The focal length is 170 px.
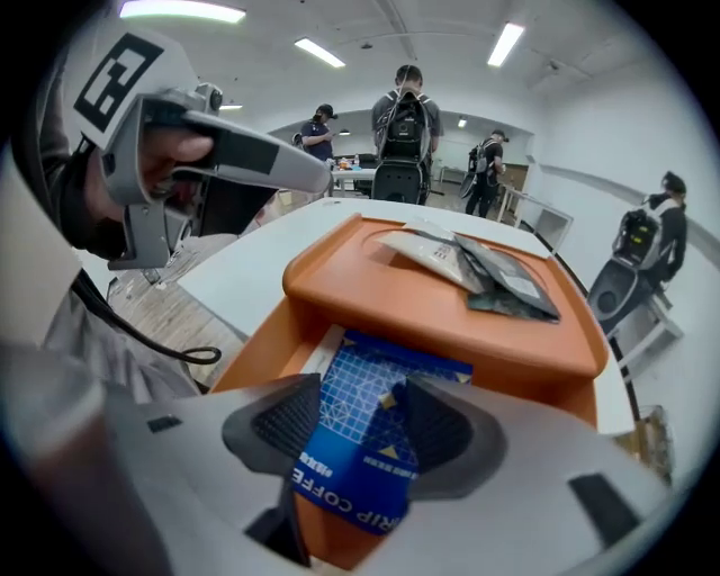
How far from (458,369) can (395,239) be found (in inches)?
4.24

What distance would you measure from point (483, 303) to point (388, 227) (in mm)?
130

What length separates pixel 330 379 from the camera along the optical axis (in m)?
0.11

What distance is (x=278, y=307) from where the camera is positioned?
0.11 metres

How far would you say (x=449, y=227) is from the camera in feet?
1.25

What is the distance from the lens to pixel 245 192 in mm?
107

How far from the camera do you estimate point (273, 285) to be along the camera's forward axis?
0.23 metres

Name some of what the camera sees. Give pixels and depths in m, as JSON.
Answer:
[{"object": "black packet", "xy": [512, 282], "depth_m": 0.093}, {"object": "blue packet", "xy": [388, 366], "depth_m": 0.110}]

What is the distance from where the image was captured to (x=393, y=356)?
0.373 ft

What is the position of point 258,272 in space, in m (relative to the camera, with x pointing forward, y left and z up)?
(0.250, 0.167, 0.033)

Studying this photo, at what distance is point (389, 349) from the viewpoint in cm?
11.6

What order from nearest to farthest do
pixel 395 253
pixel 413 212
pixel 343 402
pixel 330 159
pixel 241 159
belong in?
pixel 241 159
pixel 343 402
pixel 395 253
pixel 413 212
pixel 330 159

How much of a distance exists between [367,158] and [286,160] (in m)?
3.41

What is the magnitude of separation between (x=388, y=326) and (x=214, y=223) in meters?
0.17

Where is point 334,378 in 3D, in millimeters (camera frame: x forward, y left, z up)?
(112, 19, -60)

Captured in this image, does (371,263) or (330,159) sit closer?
(371,263)

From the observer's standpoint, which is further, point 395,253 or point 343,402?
point 395,253

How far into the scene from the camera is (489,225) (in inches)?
16.25
